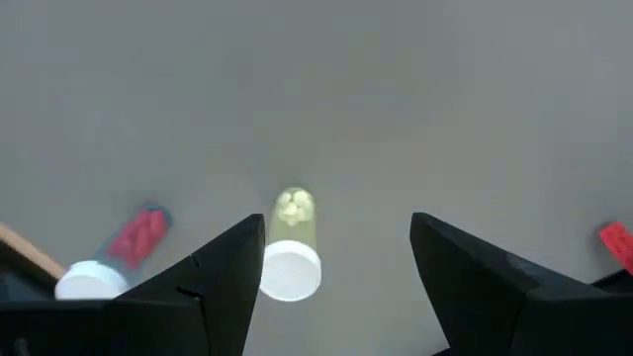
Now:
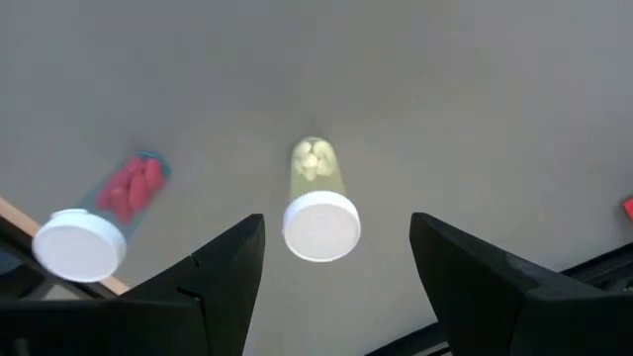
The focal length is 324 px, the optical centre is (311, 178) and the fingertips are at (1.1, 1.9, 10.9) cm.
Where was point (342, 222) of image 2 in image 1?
[306, 269]
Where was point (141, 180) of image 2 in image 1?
[147, 231]
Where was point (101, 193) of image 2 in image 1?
[111, 245]
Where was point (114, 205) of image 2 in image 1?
[121, 254]
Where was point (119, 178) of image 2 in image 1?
[127, 231]
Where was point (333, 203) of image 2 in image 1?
[299, 252]
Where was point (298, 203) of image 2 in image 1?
[270, 249]
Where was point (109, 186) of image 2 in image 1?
[118, 238]
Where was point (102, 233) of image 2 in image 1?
[109, 282]
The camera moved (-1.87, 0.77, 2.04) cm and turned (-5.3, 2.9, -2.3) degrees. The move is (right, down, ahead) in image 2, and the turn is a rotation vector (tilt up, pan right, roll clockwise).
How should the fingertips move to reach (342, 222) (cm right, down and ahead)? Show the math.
In image 1: (306, 269)
Lens distortion: small
Without the rotation = (306, 269) rotated by (5.3, -2.9, 2.3) degrees = (287, 237)
Parallax in x = 287 - 342 = -55 px
Pixels from centre = 287 - 311 = -24 px
Depth = (focal length * move right - pixels from centre * move ahead) / parallax = (324 * (-1.87) - (-24) * 2.04) / (-55) = (-605.88 - (-48.96)) / (-55) = -556.92 / (-55) = 10.1 cm
Right of the camera = (x - centre x) * depth / focal length = (342 - 311) * 10.1 / 324 = 1.0 cm
Down from the camera = (y - centre y) * depth / focal length = (222 - 178) * 10.1 / 324 = 1.4 cm
Offset = (right, down, depth) - fingertips = (1.0, 1.4, 10.1) - (1.1, 1.9, 10.9) = (-0.1, -0.5, -0.8) cm
Would closing now pinch that exact spot? yes
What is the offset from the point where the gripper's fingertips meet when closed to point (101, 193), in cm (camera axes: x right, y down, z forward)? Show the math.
In image 1: (111, 245)
Lens distortion: small, but the point shifts too little to triangulate reliably
Depth by eye: about 12.2 cm
Right of the camera = (x - centre x) * depth / focal length = (101 - 311) * 12.2 / 324 = -7.9 cm
Down from the camera = (y - centre y) * depth / focal length = (193 - 178) * 12.2 / 324 = 0.6 cm
Offset = (right, down, depth) - fingertips = (-7.9, 0.6, 12.2) - (1.1, 1.9, 10.9) = (-9.0, -1.3, 1.3) cm
Would closing now pinch that exact spot? no
